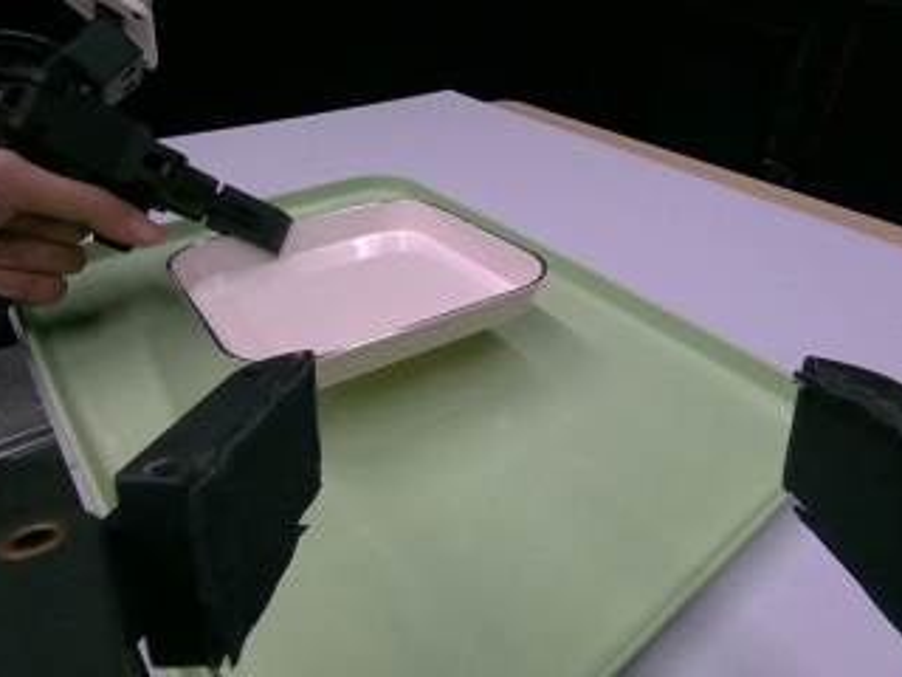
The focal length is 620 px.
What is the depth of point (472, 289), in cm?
33.5
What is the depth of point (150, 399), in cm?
28.2
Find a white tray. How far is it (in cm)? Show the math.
Position in the image: (390, 277)
Edges: (206, 326), (530, 252)
Span in pixels = √((530 - 206)² + (326 - 252)²) = 332 px
True span ≈ 16.6 cm
Depth = focal length × true span / span in pixels = 620 × 16.6 / 332 = 31.0 cm
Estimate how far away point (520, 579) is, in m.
0.211
